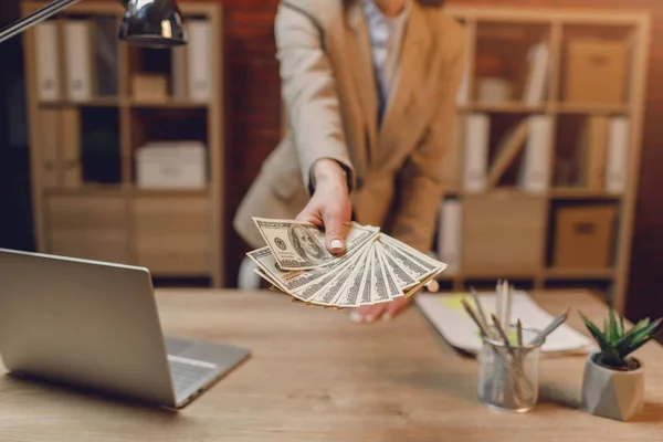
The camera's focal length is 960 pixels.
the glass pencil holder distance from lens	1.14 meters
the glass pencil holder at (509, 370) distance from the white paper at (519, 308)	0.26 meters
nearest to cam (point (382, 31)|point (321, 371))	point (321, 371)
